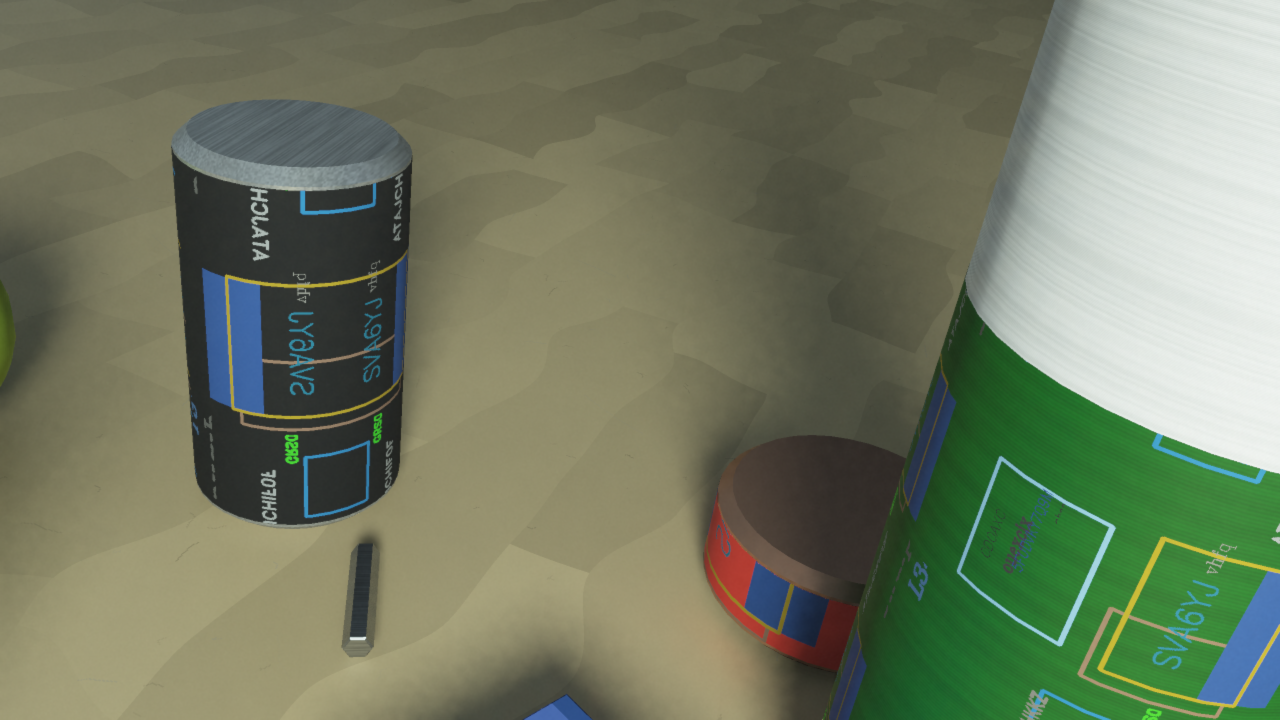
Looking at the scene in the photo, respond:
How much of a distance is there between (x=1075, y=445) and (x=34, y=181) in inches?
21.25

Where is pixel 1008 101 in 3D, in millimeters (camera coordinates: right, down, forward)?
(343, -241, 999)

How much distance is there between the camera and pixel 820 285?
570 mm

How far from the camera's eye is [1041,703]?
0.597ft

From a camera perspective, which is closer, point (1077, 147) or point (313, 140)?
point (1077, 147)

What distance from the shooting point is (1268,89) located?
0.134 m

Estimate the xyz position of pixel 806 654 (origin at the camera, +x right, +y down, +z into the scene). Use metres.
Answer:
(0.049, 0.087, 0.316)

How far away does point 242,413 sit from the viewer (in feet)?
1.040

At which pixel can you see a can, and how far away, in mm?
[293,306], 300 mm

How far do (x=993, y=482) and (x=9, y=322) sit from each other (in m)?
0.316

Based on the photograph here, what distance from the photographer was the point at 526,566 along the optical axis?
343mm

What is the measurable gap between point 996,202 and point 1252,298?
0.049 meters

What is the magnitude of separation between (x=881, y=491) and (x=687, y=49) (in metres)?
0.729

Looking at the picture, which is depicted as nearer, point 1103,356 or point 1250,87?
point 1250,87

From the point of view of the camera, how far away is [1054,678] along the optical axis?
0.587 feet

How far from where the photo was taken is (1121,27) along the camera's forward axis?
0.149m

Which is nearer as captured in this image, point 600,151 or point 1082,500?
point 1082,500

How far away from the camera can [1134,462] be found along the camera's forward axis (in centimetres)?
15.9
